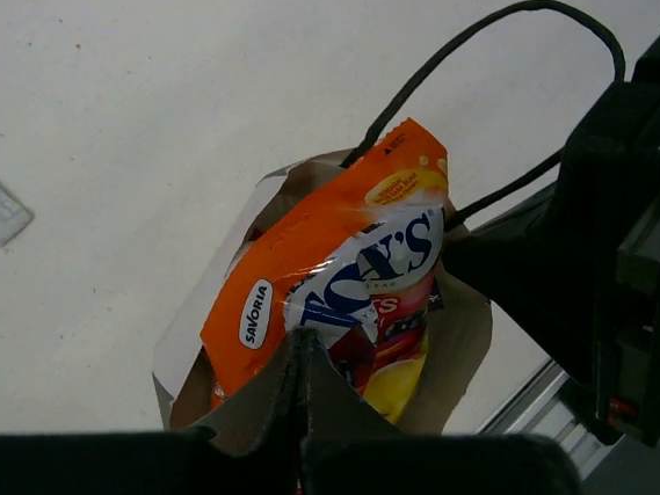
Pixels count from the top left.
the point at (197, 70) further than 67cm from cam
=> no
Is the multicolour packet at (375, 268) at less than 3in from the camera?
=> no
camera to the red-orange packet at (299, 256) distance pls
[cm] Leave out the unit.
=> 15.1
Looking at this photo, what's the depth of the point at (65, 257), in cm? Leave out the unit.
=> 35.1
